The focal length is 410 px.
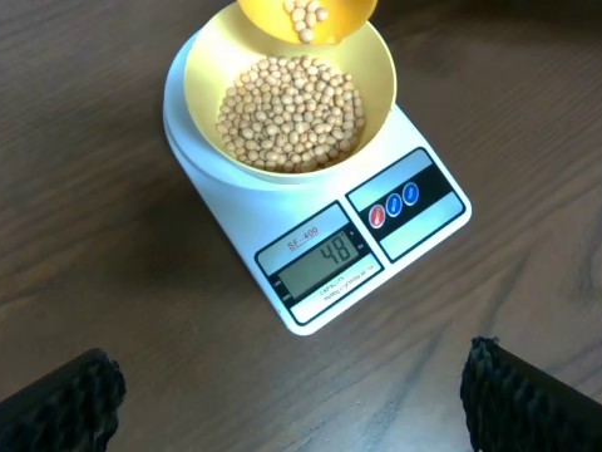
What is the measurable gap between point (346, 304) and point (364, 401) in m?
0.063

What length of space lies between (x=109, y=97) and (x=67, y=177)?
0.072 metres

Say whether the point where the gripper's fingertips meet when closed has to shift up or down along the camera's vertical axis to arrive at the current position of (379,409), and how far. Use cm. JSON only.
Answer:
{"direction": "down", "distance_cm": 8.4}

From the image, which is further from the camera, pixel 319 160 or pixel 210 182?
pixel 210 182

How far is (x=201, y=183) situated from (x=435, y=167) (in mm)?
163

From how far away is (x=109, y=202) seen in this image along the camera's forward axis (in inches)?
11.45

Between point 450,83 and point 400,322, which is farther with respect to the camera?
point 450,83

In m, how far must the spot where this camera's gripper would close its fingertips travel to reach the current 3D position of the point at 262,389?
0.182

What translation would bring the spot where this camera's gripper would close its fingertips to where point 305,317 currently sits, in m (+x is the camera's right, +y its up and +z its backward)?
(0.006, -0.024, -0.163)

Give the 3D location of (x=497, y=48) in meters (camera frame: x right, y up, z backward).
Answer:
(0.164, 0.149, -0.343)

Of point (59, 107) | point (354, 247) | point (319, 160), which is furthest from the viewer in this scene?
point (59, 107)

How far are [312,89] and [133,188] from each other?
5.78 inches

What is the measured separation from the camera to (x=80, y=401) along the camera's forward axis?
79 mm

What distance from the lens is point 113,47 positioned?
0.328 metres

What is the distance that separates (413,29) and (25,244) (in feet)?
1.130

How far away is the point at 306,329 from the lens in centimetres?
25.8

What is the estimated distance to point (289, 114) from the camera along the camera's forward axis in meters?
0.258

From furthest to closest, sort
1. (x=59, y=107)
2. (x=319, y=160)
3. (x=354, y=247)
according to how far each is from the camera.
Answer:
1. (x=59, y=107)
2. (x=354, y=247)
3. (x=319, y=160)

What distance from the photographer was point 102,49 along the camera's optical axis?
12.85 inches

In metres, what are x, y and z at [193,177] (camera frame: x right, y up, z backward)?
(-0.073, 0.033, -0.275)

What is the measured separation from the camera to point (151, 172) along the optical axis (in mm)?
299

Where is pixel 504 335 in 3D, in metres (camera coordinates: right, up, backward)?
(0.138, -0.074, -0.277)

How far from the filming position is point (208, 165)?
0.863ft

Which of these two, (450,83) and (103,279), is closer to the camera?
(103,279)

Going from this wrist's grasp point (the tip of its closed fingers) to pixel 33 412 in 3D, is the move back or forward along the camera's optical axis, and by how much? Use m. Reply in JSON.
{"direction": "back", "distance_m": 0.031}

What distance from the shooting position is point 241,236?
0.265m

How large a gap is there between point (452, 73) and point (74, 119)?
0.301 meters
